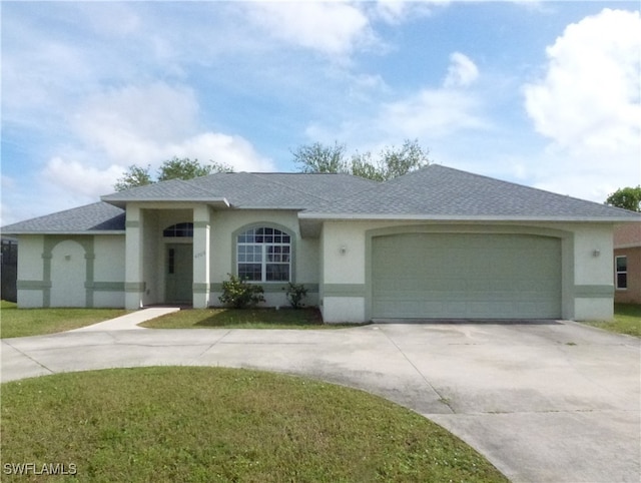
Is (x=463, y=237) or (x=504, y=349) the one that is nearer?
(x=504, y=349)

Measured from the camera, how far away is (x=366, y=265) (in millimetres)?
12258

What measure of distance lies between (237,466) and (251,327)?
24.5 feet

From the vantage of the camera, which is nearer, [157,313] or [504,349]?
[504,349]

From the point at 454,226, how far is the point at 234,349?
280 inches

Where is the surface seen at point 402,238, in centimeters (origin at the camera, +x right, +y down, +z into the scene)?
(229, -7, 1255)

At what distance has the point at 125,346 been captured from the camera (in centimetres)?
896

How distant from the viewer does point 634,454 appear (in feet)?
13.7

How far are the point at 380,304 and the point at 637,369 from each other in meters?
6.28

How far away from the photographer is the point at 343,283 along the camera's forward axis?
12242 mm

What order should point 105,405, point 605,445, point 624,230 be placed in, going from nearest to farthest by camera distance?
1. point 605,445
2. point 105,405
3. point 624,230

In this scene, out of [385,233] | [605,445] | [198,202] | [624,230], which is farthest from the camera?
[624,230]

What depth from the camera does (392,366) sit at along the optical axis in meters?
7.19

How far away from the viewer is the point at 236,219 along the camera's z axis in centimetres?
1695

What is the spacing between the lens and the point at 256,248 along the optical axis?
17.0 metres

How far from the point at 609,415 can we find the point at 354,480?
11.0ft

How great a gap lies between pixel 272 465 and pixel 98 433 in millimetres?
1906

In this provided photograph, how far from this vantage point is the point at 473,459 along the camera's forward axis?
158 inches

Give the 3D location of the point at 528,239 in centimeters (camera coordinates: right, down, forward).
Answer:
(587, -4, 1266)

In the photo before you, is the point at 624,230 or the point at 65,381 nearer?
the point at 65,381

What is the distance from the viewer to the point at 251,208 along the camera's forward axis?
16.7m

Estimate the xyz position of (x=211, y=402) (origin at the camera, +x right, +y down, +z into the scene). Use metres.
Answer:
(-1.25, 1.86, 5.17)

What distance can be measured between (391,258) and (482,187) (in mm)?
4190
